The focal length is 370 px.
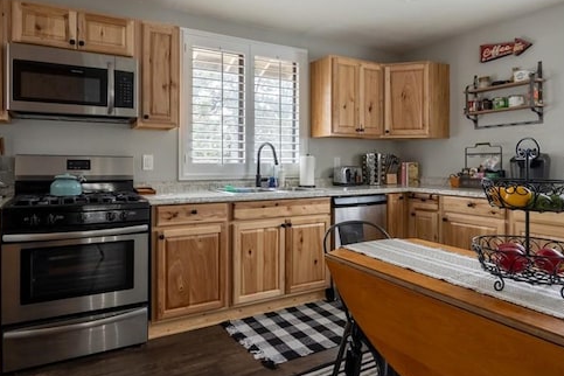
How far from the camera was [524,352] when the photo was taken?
92 cm

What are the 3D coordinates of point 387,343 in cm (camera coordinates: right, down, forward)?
(35, 52, 130)

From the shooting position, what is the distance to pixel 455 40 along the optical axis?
3.97 m

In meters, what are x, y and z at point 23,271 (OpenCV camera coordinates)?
(-1.47, 0.47, 2.02)

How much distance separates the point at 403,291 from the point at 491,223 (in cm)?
230

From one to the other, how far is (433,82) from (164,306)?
335cm

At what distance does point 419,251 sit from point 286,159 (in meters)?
2.32

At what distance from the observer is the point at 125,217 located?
2.29 m

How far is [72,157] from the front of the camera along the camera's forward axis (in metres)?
2.63

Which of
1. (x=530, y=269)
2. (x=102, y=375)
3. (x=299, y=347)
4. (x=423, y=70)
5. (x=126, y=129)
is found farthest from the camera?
(x=423, y=70)

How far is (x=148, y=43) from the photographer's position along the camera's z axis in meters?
2.63

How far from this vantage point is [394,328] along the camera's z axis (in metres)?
1.27

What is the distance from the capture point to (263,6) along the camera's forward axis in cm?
304

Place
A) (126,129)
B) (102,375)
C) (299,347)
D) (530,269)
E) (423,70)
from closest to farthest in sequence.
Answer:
1. (530,269)
2. (102,375)
3. (299,347)
4. (126,129)
5. (423,70)

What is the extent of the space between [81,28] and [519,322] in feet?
9.13

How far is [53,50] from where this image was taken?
7.49 ft

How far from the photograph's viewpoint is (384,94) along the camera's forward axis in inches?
157

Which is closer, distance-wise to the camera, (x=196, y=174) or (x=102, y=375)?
(x=102, y=375)

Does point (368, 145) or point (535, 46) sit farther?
point (368, 145)

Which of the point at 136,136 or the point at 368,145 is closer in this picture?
the point at 136,136

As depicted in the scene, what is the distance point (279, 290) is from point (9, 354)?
1808 millimetres

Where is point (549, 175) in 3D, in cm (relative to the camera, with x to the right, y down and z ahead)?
(226, -12, 332)

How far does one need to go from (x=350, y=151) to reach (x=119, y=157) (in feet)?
8.21
